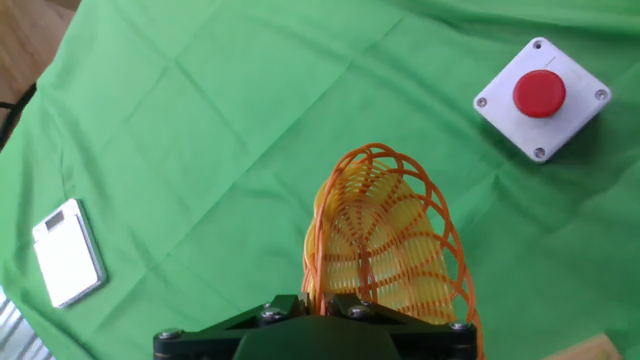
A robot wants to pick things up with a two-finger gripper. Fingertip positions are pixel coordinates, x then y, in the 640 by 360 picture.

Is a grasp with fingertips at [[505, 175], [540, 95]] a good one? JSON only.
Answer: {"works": false, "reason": "blocked"}

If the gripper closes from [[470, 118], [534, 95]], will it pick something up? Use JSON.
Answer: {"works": false, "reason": "blocked"}

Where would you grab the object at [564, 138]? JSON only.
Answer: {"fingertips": [[496, 146], [582, 62]]}

